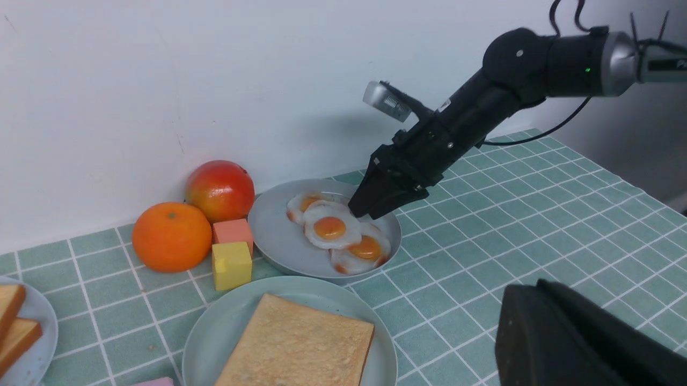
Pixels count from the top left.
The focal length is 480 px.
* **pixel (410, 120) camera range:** 74 cm.
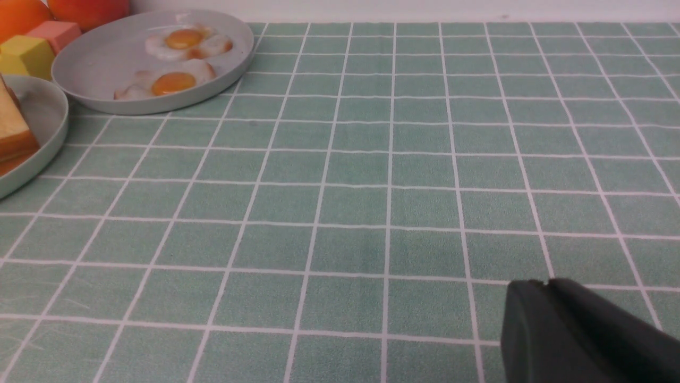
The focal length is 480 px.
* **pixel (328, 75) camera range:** 46 cm.
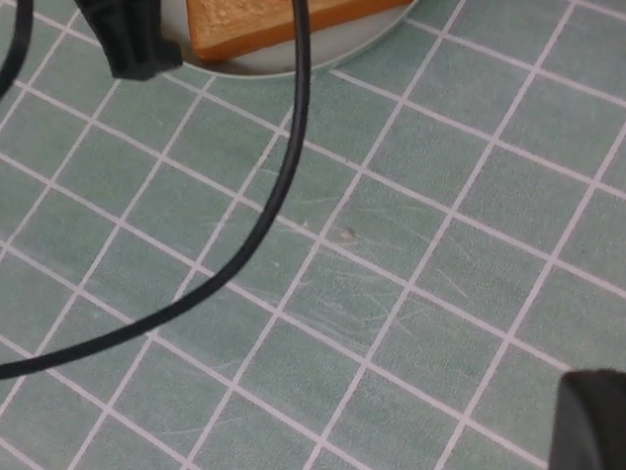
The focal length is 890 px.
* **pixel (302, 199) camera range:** 44 cm.
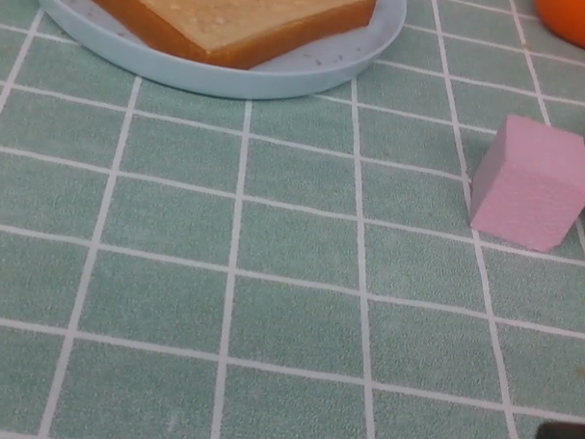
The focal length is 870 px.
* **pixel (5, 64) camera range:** 36 cm.
